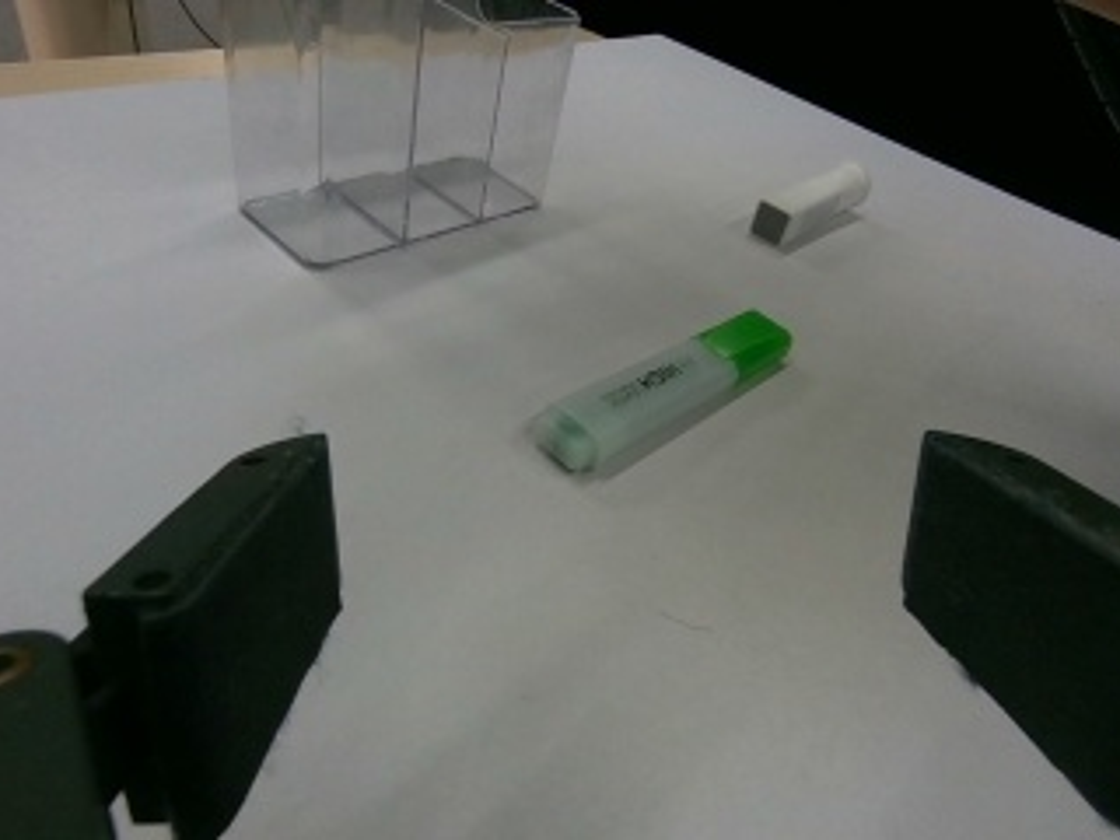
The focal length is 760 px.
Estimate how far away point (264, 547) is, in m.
0.078
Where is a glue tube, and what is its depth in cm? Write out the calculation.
Position in the image: (642, 397)
Opposite edges: (646, 359), (678, 417)
Size in pixels = √((678 - 646)² + (417 - 359)²) = 66 px
True size ≈ 2.3 cm
Depth = focal length × true size / size in pixels = 760 × 2.3 / 66 = 26.5 cm
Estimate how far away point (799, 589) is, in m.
0.217
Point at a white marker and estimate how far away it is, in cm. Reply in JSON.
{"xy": [824, 197], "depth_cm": 38.9}
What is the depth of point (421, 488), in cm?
21.7
